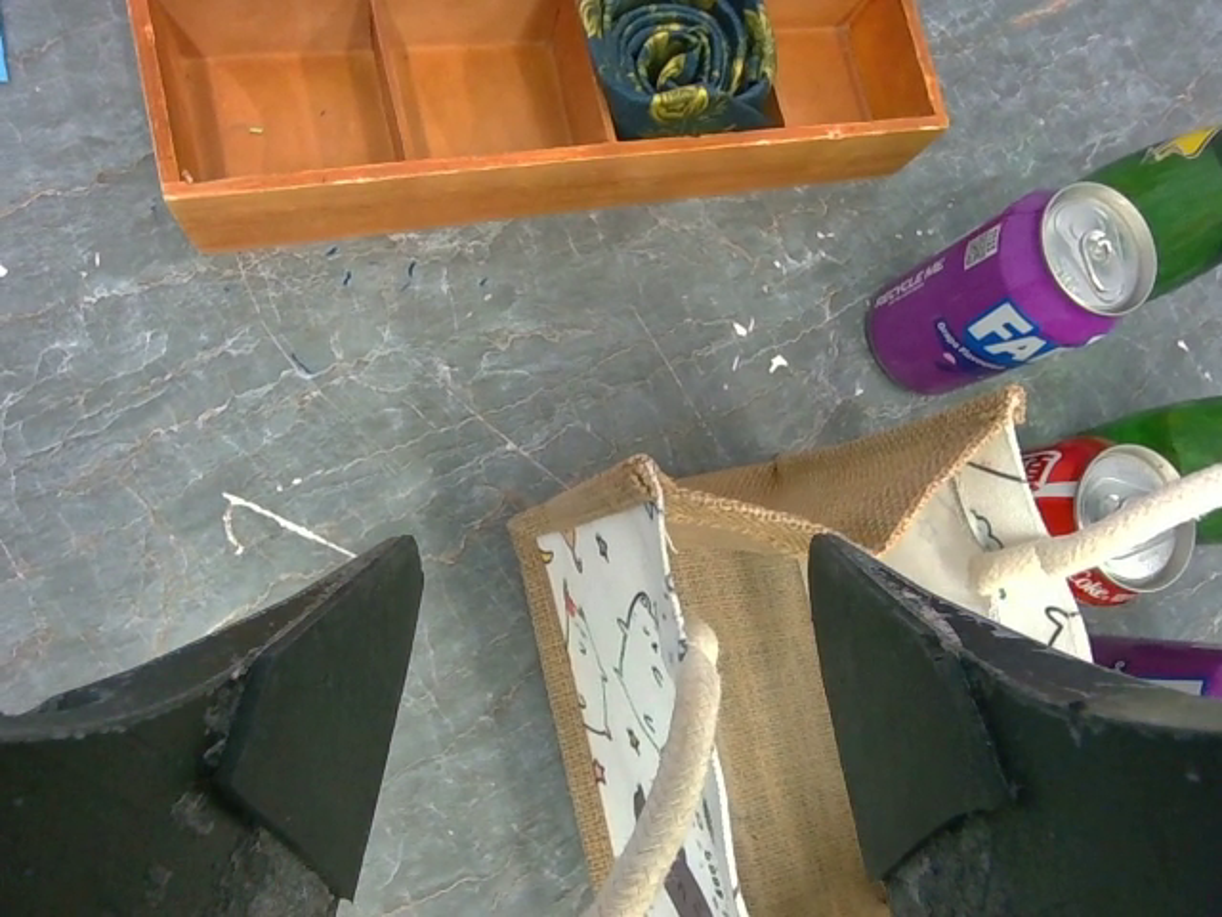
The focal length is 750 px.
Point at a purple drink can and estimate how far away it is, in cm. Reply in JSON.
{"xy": [1045, 277], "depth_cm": 27.9}
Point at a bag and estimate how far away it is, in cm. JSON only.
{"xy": [613, 572], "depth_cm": 23.3}
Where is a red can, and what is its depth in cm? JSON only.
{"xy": [1083, 476], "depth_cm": 26.5}
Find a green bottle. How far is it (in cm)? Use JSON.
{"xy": [1169, 180], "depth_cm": 30.8}
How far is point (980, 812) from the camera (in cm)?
7.9
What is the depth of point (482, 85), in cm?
34.8
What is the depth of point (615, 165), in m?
0.317
